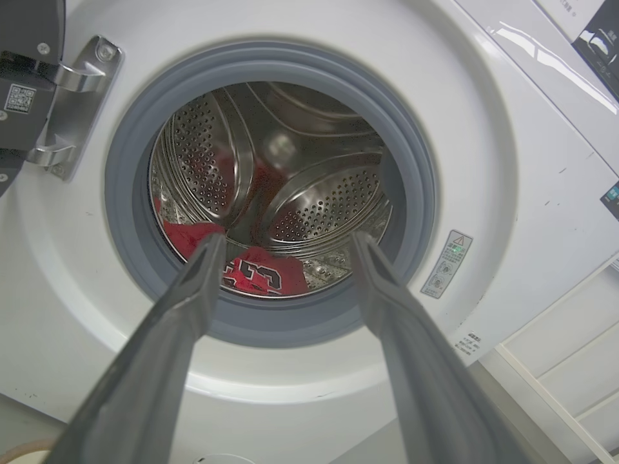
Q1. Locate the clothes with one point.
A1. (262, 274)

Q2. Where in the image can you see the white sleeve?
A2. I don't see a white sleeve.

